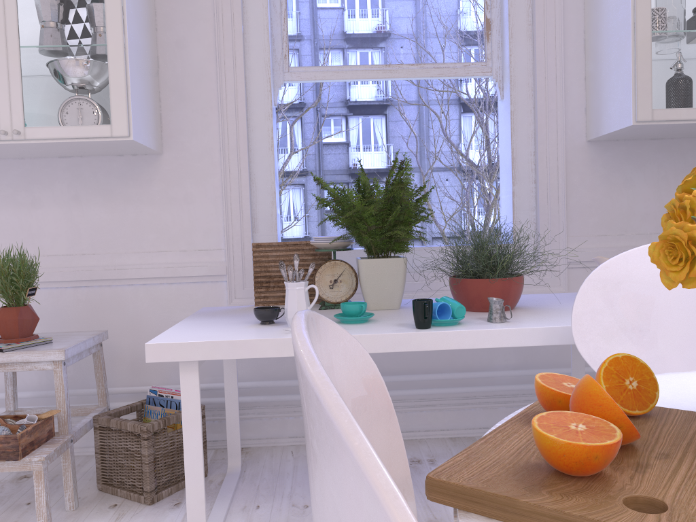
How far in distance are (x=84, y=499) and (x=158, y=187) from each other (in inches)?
48.0

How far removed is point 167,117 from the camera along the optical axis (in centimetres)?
251

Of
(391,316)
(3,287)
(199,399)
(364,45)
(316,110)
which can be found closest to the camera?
(199,399)

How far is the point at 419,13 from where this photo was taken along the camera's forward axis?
8.76 feet

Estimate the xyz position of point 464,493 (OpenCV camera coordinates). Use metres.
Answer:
(0.11, 0.21, 0.55)

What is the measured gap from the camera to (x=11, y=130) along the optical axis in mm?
2101

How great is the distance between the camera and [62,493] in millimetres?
2126

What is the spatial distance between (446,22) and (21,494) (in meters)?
2.52

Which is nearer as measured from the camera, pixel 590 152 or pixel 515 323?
pixel 515 323

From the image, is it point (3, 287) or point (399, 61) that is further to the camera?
point (399, 61)

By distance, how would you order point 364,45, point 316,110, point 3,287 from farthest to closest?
point 316,110, point 364,45, point 3,287

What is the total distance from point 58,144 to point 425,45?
1.57 meters

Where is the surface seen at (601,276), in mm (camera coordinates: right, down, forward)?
(590, 37, 1401)

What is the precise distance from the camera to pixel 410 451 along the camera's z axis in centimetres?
240

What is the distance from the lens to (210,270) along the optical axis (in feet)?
8.28

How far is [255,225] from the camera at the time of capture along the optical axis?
2.58m

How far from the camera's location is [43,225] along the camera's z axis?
98.8 inches

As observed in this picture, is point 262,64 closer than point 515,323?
No

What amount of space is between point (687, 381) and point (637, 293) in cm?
44

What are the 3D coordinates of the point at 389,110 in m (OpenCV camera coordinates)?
(0.41, -1.46, 5.86)

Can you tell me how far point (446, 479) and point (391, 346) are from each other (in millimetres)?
999

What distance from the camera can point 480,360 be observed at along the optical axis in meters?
2.61

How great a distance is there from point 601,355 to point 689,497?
3.05 ft
